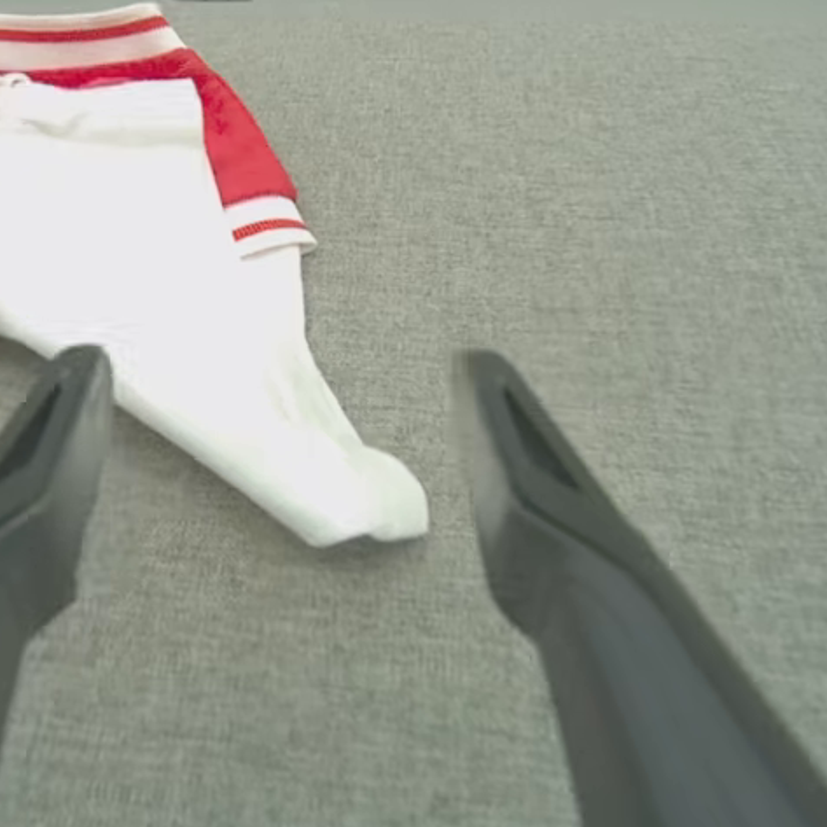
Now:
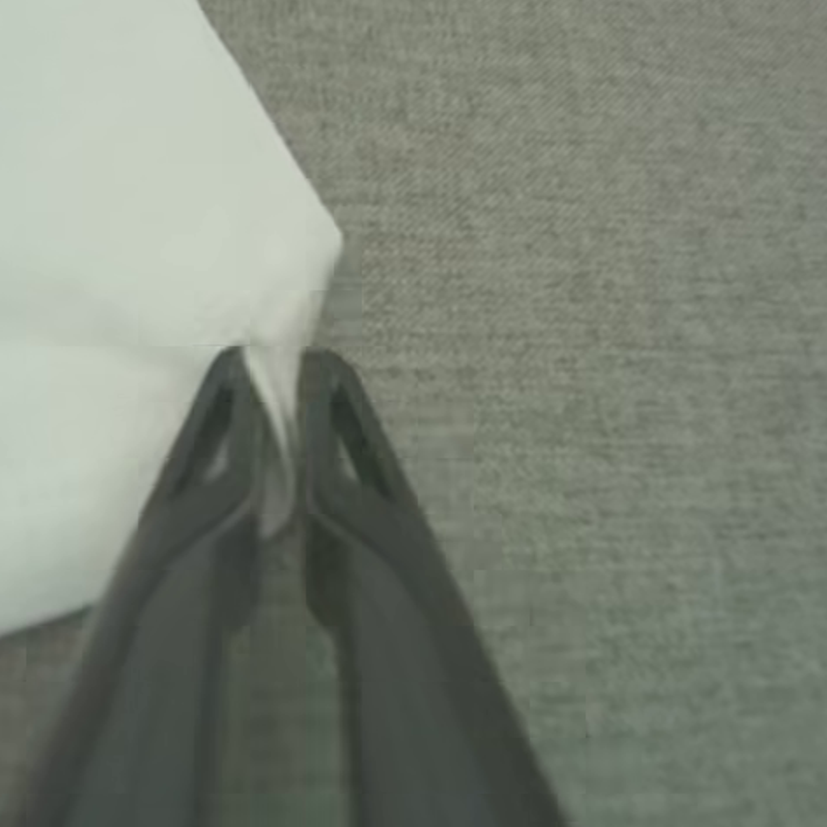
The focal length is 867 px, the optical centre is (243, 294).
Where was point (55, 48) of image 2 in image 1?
hidden
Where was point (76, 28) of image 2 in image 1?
hidden
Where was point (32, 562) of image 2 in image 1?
out of view
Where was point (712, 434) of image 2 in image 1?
out of view
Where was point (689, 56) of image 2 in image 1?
out of view
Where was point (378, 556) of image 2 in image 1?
on the gripper
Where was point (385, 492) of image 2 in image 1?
on the gripper
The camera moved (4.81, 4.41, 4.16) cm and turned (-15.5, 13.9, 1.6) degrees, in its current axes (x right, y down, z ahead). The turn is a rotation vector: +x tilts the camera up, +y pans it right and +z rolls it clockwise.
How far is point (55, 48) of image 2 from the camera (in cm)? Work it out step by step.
Same point in image 1: hidden, so can't triangulate
Depth: about 12.1 cm
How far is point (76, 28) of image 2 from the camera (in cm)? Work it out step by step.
Same point in image 1: hidden, so can't triangulate
Depth: about 12.3 cm
